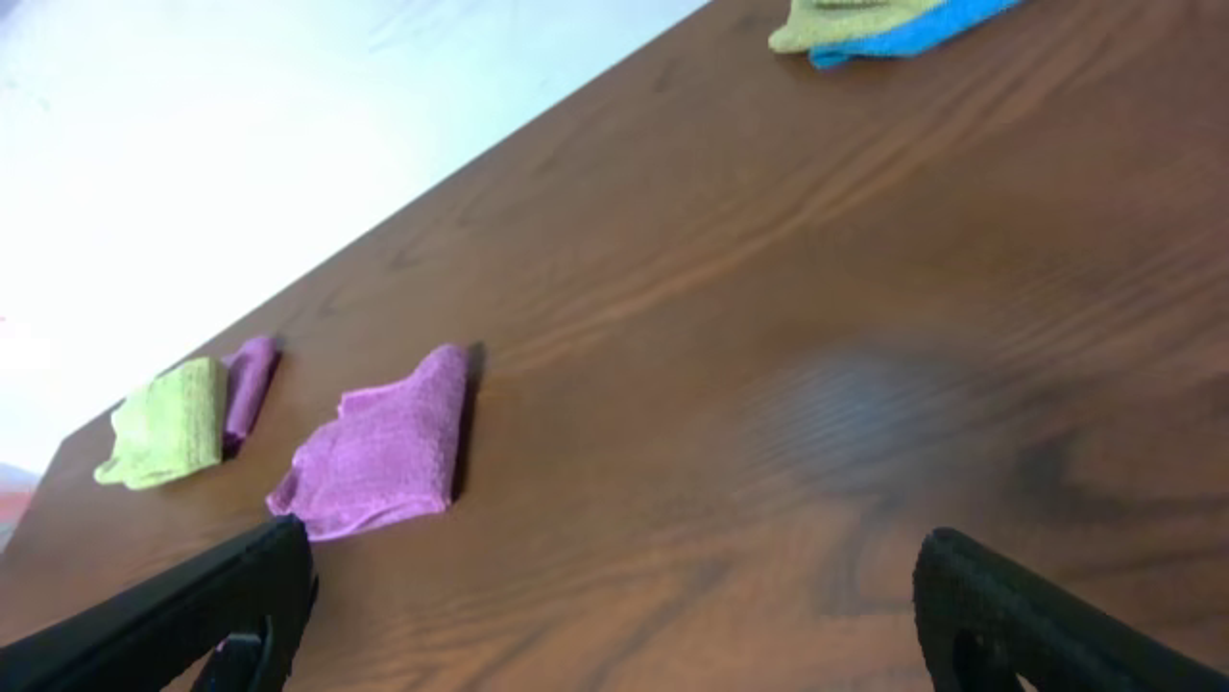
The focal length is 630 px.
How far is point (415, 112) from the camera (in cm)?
69.1
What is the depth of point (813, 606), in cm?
27.9
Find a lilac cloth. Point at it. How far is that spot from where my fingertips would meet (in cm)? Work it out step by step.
Where the fingertips would meet: at (607, 571), depth ~ 9.5 cm
Lilac cloth: at (369, 479), depth ~ 43.2 cm
Forward = object depth - fingertip depth = 43.2 - 9.5 = 33.7 cm
Right of the fingertips ~ -16.6 cm
Down from the fingertips ~ 6.0 cm
Total distance = sqrt(forward**2 + right**2 + down**2) = sqrt(33.7**2 + (-16.6)**2 + 6.0**2) = 38.0 cm
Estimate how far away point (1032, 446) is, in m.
0.266
